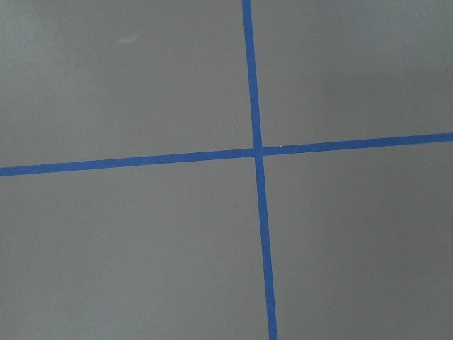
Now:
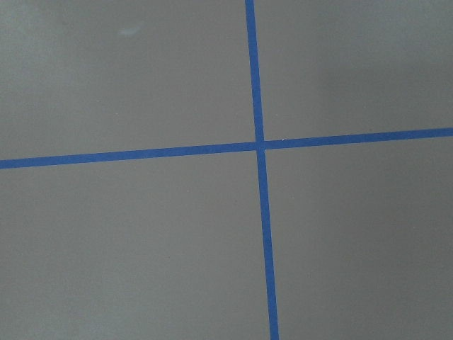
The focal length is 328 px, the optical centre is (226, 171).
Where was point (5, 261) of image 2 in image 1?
[6, 267]
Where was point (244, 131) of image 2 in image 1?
[242, 137]
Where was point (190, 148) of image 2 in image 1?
[188, 155]
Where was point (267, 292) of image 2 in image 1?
[266, 298]
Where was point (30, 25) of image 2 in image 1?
[31, 34]
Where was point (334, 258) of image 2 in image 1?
[332, 263]
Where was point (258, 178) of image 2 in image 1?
[257, 184]
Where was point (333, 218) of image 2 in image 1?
[331, 223]
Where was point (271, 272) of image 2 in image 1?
[270, 277]
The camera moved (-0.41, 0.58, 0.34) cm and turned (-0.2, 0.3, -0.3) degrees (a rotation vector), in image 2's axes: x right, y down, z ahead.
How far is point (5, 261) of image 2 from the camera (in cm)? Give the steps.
In image 1: (6, 267)
Lens distortion: small
Without the rotation = (6, 267) rotated by (0.2, -0.3, 0.3) degrees = (3, 265)
Disparity in y = 265 − 261 = 4 px, too small to triangulate
Estimated depth ≈ 38.7 cm
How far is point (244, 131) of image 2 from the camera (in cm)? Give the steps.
In image 1: (242, 137)
Lens distortion: small
Without the rotation = (242, 137) rotated by (0.2, -0.3, 0.3) degrees = (240, 136)
Disparity in y = 136 − 131 = 5 px, too small to triangulate
Estimated depth ≈ 38.8 cm
